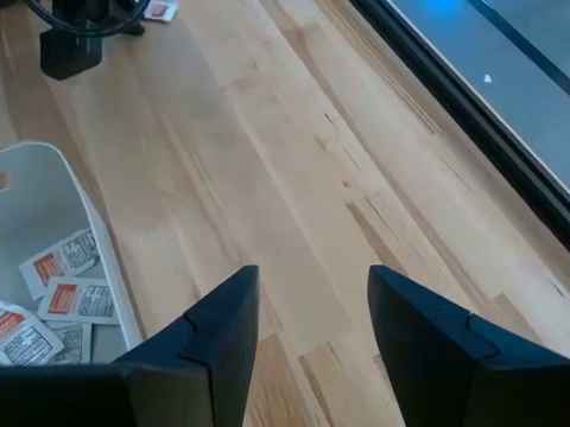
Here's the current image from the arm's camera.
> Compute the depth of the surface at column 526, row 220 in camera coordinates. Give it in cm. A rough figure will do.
The camera is 32 centimeters from the surface at column 526, row 220.
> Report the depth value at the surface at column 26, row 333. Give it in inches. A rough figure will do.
10 inches, roughly.
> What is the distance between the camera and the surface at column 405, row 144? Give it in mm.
I'd say 349 millimeters.
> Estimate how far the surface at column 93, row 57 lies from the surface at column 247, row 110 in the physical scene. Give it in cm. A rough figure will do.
Around 14 centimeters.
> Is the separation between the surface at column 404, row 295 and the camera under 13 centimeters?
Yes.
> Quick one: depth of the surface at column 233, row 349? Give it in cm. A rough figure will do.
Looks like 7 centimeters.
